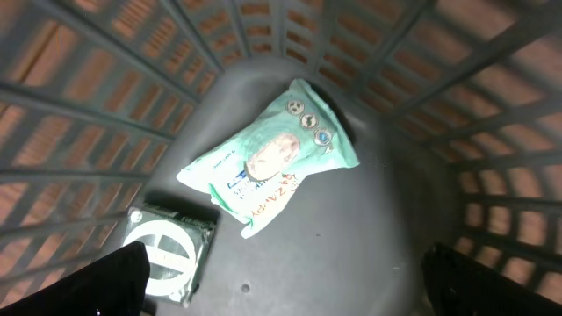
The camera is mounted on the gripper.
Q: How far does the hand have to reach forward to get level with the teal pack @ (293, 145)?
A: Looks like 12.1 centimetres.
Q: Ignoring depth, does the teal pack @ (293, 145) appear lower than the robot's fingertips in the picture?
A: No.
